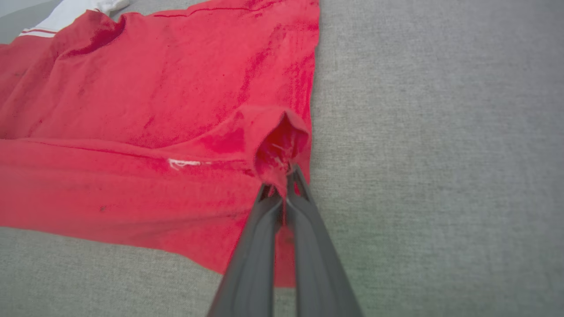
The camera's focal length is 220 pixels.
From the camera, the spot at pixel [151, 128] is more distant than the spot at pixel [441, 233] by 50 mm.
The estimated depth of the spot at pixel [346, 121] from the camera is 146 mm.
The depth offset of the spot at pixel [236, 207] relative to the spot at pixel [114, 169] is -25 mm.
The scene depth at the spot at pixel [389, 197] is 127 mm.
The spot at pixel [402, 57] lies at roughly 161 mm from the camera.
